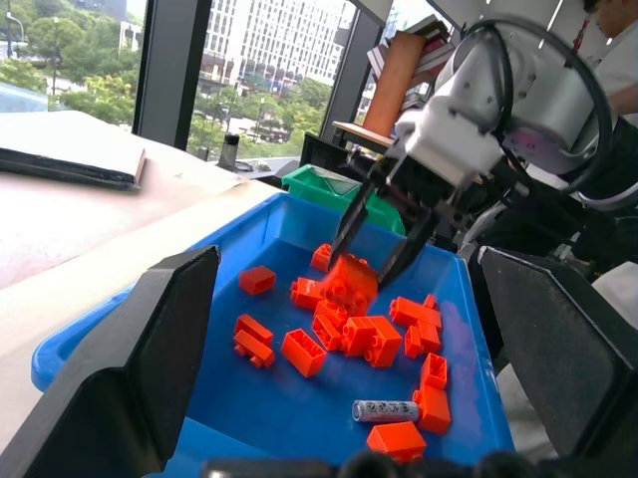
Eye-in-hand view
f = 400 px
* **depth at the surface at (111, 174):** 49.2cm
* **depth at the surface at (225, 213):** 50.5cm
* **depth at the surface at (438, 450):** 24.1cm
* **depth at the surface at (253, 421):** 22.8cm
